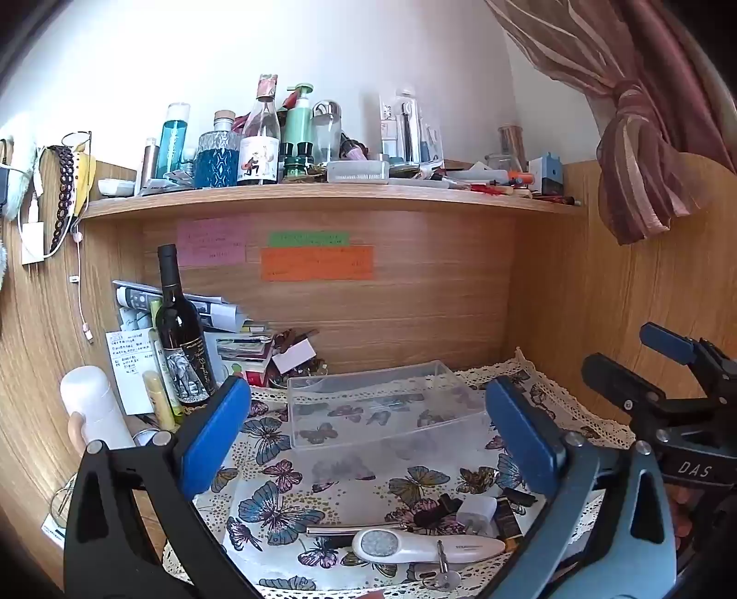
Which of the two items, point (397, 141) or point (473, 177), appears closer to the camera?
point (473, 177)

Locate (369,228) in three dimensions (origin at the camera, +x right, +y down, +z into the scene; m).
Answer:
(0.001, -0.127, 0.507)

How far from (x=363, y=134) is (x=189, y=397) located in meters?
0.54

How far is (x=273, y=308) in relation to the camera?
20.17 inches

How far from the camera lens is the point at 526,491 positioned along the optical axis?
0.25m

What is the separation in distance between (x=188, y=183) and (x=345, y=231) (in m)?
0.29

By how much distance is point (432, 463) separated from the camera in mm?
321

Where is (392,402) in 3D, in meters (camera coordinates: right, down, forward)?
(0.042, 0.183, 0.467)

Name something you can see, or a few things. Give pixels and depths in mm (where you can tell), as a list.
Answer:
- crowded shelf (323, 198): 298 mm
- white bottle (92, 410)
- butterfly cloth (286, 498): 256 mm
- key (443, 572)
- white block (477, 509): 211 mm
- dark wine bottle (182, 337): 309 mm

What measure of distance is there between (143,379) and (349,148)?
1.619 ft

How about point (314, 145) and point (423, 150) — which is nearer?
point (314, 145)

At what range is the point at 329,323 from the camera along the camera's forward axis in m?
0.54

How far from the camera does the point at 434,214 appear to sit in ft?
1.71

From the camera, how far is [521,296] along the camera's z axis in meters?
0.54

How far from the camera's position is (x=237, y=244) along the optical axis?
0.47 m

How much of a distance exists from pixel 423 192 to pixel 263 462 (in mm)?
393

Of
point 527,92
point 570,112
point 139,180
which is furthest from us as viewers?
point 527,92

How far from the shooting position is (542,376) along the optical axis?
1.474 feet
